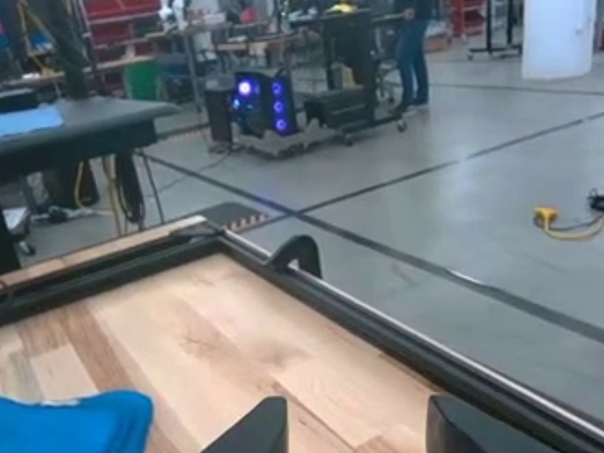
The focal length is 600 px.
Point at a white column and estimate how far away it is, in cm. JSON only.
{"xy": [549, 37], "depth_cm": 559.2}
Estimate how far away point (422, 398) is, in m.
0.476
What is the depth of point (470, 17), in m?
6.571
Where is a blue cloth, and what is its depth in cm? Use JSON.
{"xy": [26, 124], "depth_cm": 107.9}
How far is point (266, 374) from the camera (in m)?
0.533
